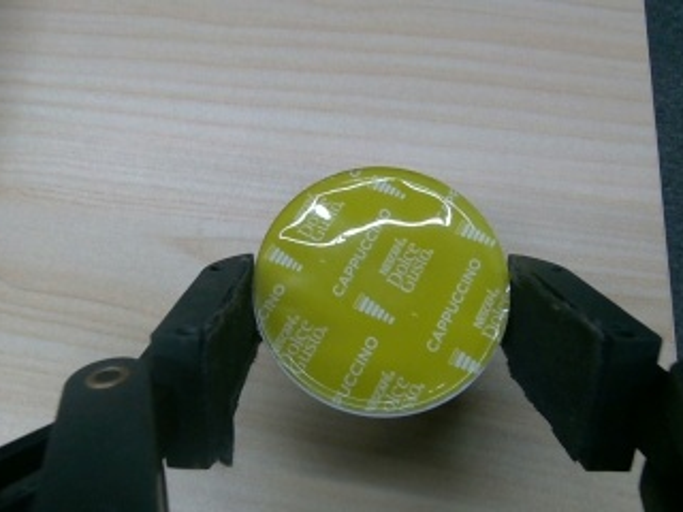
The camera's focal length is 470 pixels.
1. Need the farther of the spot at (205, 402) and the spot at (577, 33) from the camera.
spot at (577, 33)
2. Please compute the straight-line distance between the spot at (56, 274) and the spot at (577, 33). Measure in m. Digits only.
0.187
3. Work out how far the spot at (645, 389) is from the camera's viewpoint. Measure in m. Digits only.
0.065
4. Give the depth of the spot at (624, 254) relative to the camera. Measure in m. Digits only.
0.133
